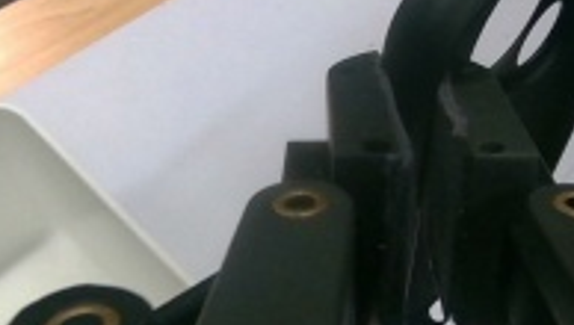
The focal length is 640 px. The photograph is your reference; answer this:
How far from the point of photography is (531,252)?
0.247 ft

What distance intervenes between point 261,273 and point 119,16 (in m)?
0.467

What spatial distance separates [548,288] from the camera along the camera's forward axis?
0.230 ft

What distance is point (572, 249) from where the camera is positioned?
0.224 feet

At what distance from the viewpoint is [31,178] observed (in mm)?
320

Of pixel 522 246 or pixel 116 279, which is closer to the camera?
pixel 522 246

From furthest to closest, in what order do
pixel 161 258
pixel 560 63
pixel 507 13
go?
pixel 507 13
pixel 161 258
pixel 560 63

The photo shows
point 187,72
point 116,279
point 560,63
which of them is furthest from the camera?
point 187,72

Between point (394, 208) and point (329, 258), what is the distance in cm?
2.0

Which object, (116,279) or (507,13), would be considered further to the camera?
(507,13)

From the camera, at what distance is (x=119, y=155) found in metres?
0.393

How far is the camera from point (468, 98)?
3.84 inches

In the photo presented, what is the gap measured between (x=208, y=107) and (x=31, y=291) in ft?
0.493

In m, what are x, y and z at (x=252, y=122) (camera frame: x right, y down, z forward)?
(-0.020, -0.025, 0.411)

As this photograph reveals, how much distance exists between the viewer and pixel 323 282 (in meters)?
0.068

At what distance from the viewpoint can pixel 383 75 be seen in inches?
4.26

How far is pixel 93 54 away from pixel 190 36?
65mm

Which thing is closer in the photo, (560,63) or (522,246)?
(522,246)

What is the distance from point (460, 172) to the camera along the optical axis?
0.086m

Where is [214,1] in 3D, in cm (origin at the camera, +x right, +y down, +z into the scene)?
(-5.2, -11.9, 48.4)

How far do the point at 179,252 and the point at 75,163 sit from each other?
0.325ft

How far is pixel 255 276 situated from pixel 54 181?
0.259 meters

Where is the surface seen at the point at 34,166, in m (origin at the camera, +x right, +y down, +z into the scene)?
(-0.116, 0.002, 0.312)
